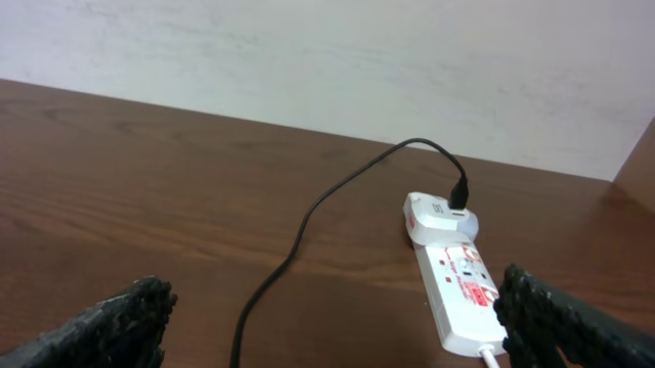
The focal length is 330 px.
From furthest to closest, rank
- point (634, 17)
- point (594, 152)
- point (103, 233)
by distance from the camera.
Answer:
point (594, 152) > point (634, 17) > point (103, 233)

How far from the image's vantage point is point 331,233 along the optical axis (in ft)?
1.232

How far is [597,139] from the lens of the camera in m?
0.605

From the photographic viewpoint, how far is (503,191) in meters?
0.529

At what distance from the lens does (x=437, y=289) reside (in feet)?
0.988

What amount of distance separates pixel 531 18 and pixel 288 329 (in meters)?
0.566

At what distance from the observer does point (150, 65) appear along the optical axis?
57.1 cm

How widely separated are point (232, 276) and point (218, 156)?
0.229 meters

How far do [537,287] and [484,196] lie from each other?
466mm

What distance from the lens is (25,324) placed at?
0.237 m

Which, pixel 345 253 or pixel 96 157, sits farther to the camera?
pixel 96 157

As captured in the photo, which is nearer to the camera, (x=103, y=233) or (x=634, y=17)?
(x=103, y=233)

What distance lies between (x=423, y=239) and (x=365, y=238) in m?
0.064

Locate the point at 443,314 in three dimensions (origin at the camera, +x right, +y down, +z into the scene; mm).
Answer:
(102, 113, 282)

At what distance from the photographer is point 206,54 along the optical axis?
0.558 m

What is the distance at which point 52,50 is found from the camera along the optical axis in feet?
1.845

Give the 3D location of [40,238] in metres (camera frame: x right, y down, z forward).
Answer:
(-0.264, 0.052, 0.305)

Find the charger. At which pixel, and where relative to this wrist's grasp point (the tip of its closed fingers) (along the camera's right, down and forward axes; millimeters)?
[303, 230], offset (-23, 18, 275)
